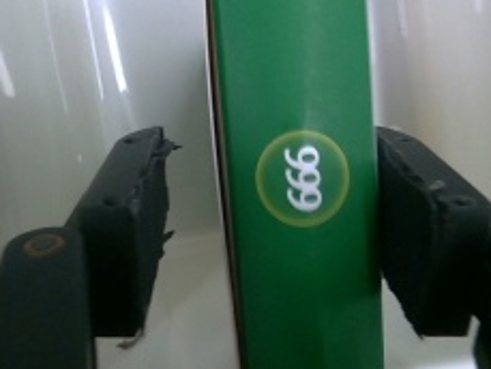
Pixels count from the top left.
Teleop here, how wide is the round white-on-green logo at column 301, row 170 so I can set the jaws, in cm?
1.5 centimetres
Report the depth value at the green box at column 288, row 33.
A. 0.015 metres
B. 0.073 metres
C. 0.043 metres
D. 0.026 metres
B. 0.073 metres
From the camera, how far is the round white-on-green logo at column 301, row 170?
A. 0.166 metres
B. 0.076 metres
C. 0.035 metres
B. 0.076 metres
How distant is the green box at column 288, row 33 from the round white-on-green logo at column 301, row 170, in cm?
2.2 centimetres
